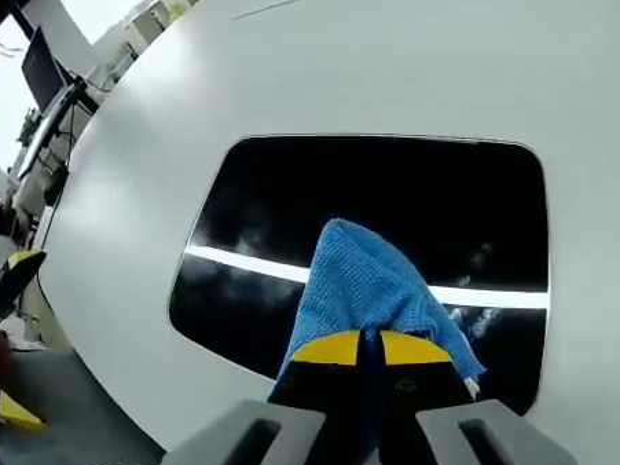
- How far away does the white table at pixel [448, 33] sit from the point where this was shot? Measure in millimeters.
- It's 203 mm away.
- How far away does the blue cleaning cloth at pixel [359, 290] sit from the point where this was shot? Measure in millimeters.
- It's 114 mm away.
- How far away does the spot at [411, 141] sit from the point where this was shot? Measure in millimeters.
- It's 165 mm away.
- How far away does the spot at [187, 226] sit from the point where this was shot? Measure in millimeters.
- It's 218 mm away.
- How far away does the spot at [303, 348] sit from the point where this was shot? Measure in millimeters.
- It's 96 mm away.
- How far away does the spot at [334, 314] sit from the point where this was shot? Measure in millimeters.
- It's 112 mm away.
